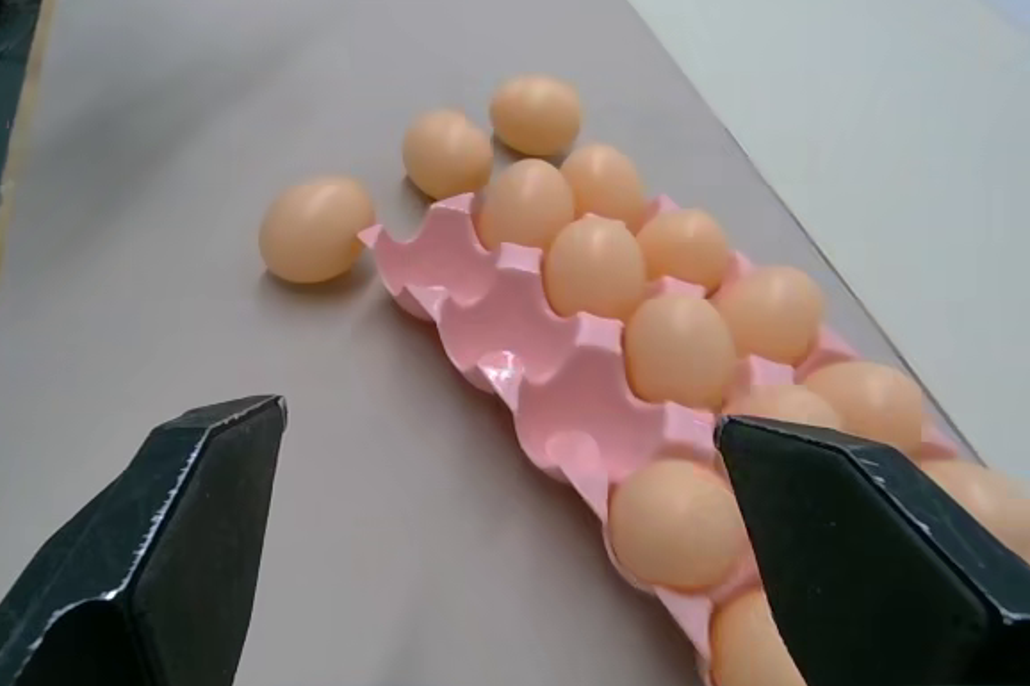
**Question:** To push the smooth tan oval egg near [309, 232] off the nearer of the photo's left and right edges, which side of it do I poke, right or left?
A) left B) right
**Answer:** B)

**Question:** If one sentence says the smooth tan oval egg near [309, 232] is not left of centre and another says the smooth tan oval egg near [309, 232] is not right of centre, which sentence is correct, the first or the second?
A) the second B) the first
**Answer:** A)

